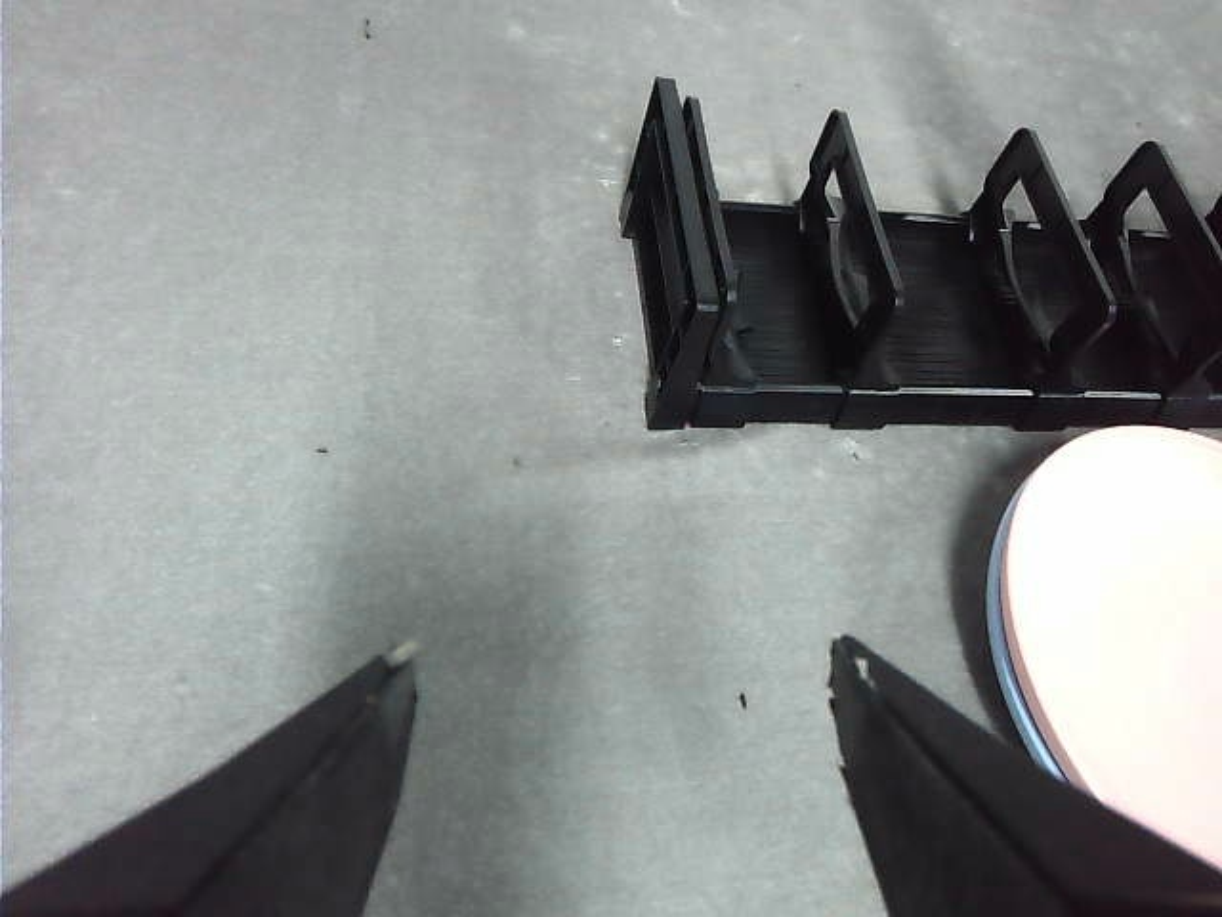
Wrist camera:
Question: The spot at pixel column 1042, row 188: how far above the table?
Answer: Its height is 0.069 metres.

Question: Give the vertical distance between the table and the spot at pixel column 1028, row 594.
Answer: Its height is 0.018 metres.

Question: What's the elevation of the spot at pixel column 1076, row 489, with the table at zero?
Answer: Its height is 0.022 metres.

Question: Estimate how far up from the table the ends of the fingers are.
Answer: The drop is 0.180 metres.

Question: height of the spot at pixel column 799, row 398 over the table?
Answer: Its height is 0.017 metres.

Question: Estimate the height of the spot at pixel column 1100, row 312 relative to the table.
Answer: Its height is 0.071 metres.

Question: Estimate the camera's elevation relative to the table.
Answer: It's 0.299 metres up.

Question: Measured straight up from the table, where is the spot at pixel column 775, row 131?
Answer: Its height is 0.000 metres.

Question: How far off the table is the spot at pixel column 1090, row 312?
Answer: Its height is 0.066 metres.

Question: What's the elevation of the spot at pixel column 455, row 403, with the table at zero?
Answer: It's 0.000 metres up.

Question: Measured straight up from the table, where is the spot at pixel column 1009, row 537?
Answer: Its height is 0.030 metres.

